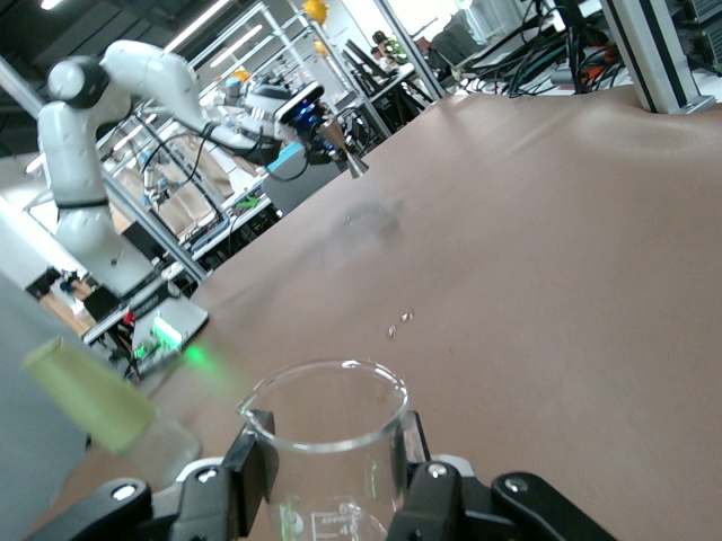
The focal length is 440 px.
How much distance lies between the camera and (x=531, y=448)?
29.4cm

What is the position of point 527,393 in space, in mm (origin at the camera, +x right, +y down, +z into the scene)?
(124, 93, 331)

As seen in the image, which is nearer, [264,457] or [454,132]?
[264,457]

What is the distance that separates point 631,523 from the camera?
0.741 ft

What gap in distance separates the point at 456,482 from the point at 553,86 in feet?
3.268

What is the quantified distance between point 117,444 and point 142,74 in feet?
2.563

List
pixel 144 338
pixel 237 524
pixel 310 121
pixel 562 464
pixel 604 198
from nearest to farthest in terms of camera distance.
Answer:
pixel 237 524, pixel 562 464, pixel 604 198, pixel 310 121, pixel 144 338

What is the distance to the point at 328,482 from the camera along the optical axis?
126 millimetres

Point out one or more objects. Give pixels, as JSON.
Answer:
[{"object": "beaker", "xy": [328, 445]}]

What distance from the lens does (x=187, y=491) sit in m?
0.108

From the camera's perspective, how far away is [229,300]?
1176 millimetres

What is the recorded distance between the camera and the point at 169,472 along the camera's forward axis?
55.2cm

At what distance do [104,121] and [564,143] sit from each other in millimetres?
960

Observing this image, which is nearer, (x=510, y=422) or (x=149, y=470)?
(x=510, y=422)

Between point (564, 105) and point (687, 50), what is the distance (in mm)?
207

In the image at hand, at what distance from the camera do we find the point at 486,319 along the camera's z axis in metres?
0.432

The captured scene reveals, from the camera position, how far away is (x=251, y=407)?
5.73 inches

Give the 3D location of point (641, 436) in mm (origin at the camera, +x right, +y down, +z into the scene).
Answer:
(164, 97, 256)
